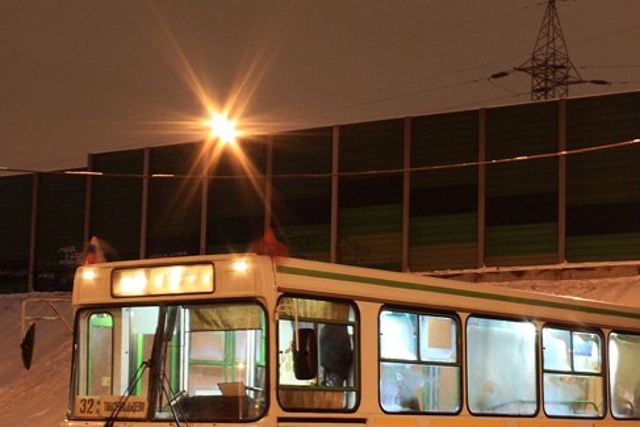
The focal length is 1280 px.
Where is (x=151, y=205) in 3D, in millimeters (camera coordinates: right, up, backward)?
(-6630, 310, -50768)

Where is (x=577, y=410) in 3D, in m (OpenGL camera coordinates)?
(2.82, -2.16, -13.86)

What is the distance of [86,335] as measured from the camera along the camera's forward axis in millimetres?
11837

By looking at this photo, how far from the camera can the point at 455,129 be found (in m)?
42.6

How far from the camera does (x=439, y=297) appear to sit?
1220 cm

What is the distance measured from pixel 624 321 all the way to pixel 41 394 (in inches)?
1077

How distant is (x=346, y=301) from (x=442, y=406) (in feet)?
5.55

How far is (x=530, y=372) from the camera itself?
523 inches

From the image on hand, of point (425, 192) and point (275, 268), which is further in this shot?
point (425, 192)

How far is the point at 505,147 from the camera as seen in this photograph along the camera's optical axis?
4128 centimetres

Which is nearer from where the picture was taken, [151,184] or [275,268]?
[275,268]

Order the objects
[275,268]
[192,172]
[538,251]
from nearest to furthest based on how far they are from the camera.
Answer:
[275,268] → [538,251] → [192,172]

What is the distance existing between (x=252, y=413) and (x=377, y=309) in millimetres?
1633

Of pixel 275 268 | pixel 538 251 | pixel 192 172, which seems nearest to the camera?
pixel 275 268

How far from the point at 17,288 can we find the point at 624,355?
1698 inches

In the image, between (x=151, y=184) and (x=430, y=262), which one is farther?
(x=151, y=184)

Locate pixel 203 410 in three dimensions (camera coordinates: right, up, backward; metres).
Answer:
(-0.98, -1.66, -10.82)

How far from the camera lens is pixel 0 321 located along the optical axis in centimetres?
4846

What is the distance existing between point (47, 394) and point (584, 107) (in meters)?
18.6

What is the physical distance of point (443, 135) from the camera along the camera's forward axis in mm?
42892

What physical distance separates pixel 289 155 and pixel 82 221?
10.6 m

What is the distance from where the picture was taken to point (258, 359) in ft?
34.8

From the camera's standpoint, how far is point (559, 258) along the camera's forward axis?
39.9m
